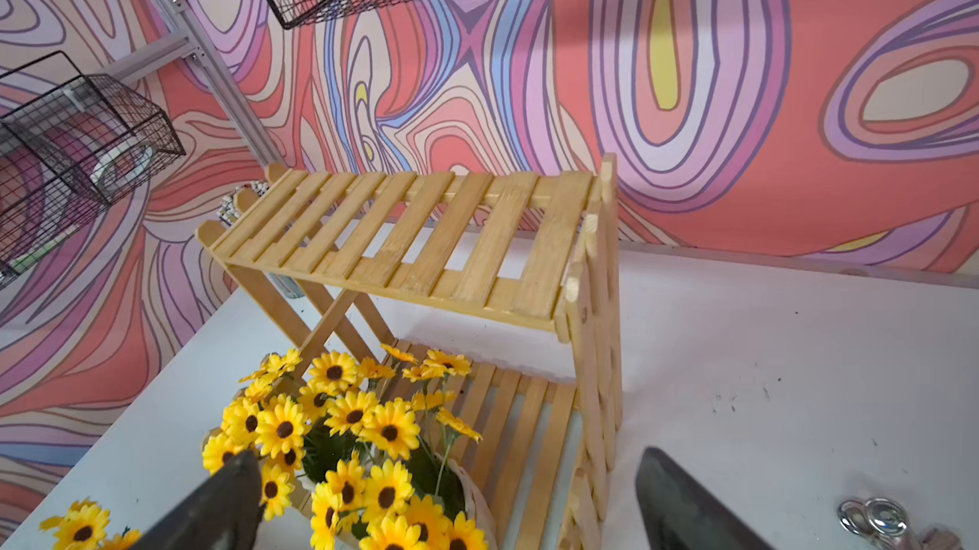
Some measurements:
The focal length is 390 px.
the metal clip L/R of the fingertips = right
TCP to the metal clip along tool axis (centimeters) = 12
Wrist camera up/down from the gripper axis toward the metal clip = down
